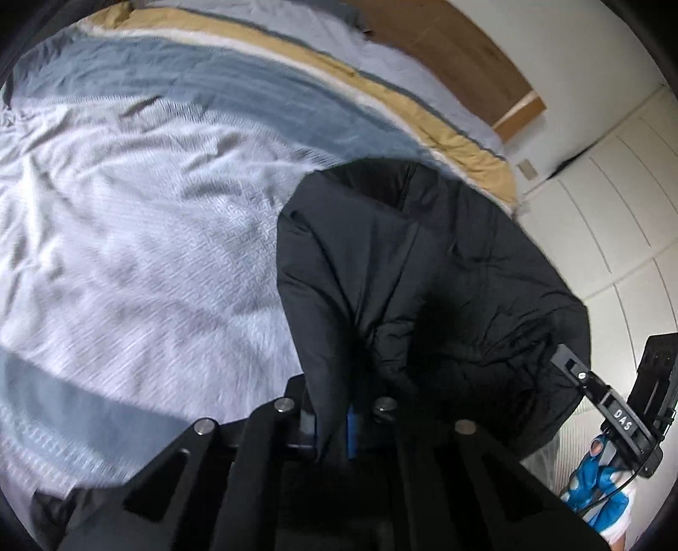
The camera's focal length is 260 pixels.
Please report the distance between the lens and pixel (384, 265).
0.106 meters.

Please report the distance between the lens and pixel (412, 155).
0.502 meters.

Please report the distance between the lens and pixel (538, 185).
1.215 meters.

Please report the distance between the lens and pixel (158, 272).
0.160 meters.

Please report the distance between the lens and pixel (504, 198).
0.782 meters.

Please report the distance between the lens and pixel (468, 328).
0.189 meters.

